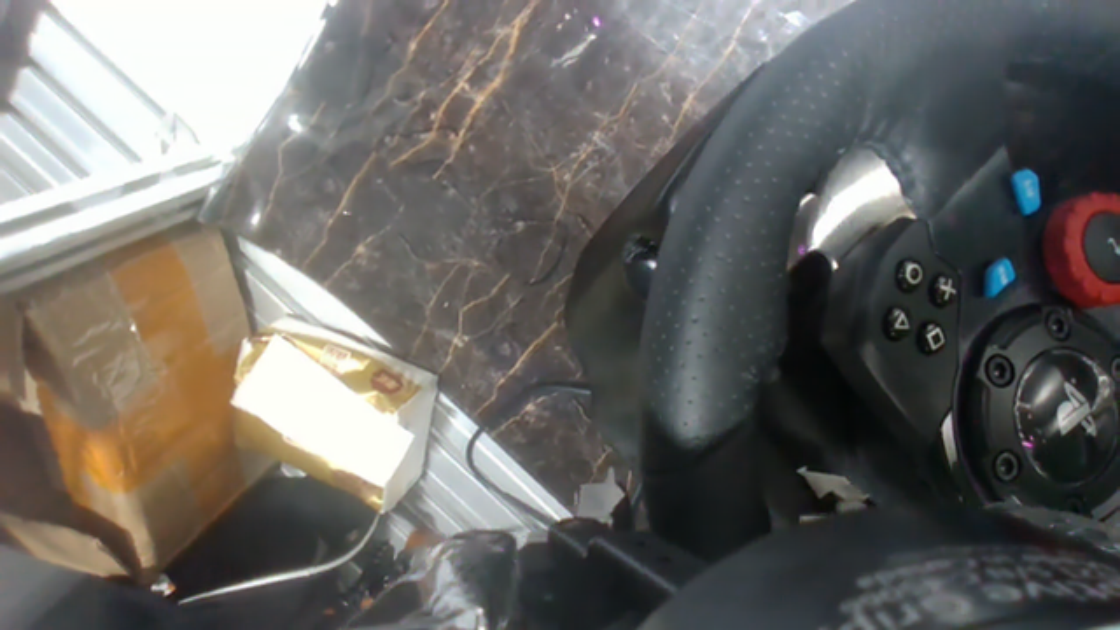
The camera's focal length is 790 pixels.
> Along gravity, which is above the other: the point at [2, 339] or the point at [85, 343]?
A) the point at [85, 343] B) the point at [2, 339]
B)
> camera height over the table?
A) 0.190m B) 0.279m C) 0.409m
C)
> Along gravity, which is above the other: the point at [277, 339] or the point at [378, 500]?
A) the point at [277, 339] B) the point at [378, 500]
B)
